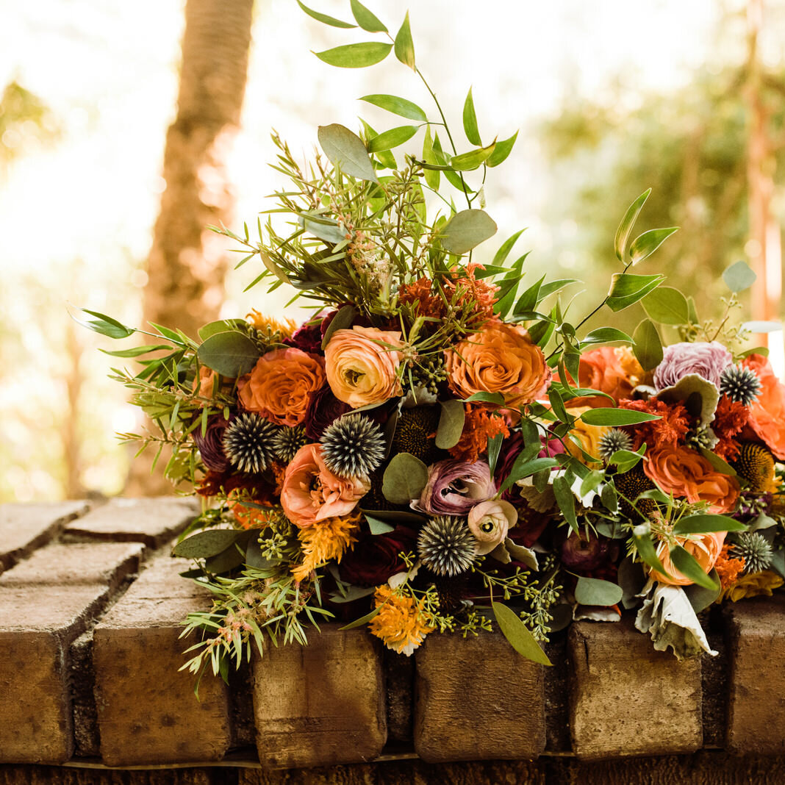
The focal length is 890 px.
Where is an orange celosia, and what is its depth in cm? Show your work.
Position in the image: (399, 620)
Opposite edges: (379, 586), (415, 649)
Span in the image = √((415 - 379)² + (649 - 586)²) = 73 px
True span ≈ 4.4 cm
Depth = focal length · true span / span in the image = 890 · 4.4 / 73 = 53.6 cm
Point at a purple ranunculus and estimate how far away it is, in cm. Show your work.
Position in the image: (693, 363)
Opposite edges: (656, 370), (732, 356)
Span in the image = √((732 - 656)² + (370 - 356)²) = 77 px
True span ≈ 5.5 cm
Depth = focal length · true span / span in the image = 890 · 5.5 / 77 = 63.6 cm
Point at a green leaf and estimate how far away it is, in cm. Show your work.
Position in the image: (356, 54)
Opposite edges: (317, 58), (389, 51)
Span in the image = √((389 - 317)² + (58 - 51)²) = 72 px
True span ≈ 4.4 cm
Depth = focal length · true span / span in the image = 890 · 4.4 / 72 = 54.4 cm
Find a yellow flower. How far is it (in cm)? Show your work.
Position in the image: (325, 542)
Opposite edges: (293, 572), (359, 512)
Span in the image = √((359 - 293)² + (572 - 512)²) = 89 px
True span ≈ 5.6 cm
Depth = focal length · true span / span in the image = 890 · 5.6 / 89 = 56.0 cm
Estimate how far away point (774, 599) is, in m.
0.637
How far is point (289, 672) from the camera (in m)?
0.574
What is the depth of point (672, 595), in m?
0.576
